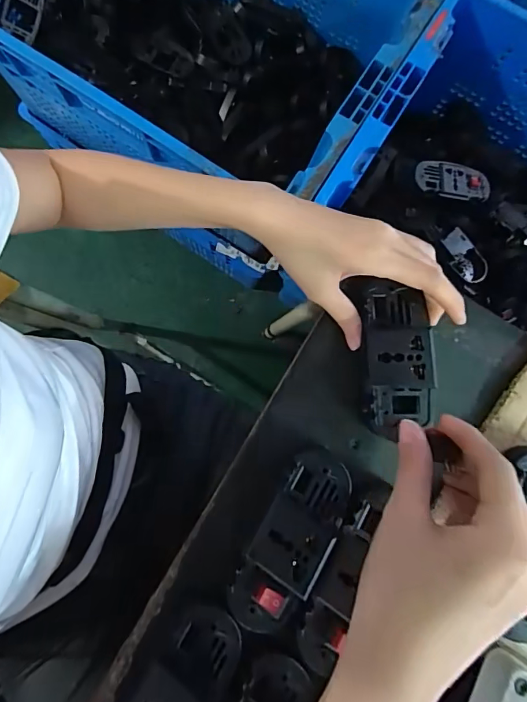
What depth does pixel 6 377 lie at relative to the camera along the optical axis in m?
0.20

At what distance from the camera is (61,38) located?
55.9 centimetres

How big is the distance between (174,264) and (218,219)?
78.8 cm

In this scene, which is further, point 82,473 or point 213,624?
point 82,473

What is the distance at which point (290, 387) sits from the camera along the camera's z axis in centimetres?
33.0

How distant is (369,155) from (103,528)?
0.48 meters

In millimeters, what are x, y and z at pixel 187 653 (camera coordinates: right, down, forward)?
(-52, 178, 310)

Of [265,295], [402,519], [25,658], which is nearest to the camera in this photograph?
[402,519]

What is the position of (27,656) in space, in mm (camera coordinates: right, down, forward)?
(-231, 277, 460)

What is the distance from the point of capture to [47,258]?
0.95 metres

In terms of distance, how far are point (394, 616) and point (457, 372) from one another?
0.582 ft

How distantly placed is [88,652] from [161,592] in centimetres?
20.7

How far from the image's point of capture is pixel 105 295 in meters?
1.01

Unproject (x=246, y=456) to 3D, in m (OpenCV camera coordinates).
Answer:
(-0.016, 0.066, 0.328)

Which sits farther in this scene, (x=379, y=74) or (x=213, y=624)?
(x=379, y=74)

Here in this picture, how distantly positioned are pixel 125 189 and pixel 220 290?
75.7cm

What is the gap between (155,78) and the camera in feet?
2.06

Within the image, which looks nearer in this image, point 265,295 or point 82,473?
point 82,473

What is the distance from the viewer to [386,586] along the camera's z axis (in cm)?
23.4

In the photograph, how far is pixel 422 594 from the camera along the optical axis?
0.22 m

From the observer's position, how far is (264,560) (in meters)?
0.30

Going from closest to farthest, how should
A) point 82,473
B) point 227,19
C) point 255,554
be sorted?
point 255,554
point 82,473
point 227,19

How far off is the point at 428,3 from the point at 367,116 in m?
0.18
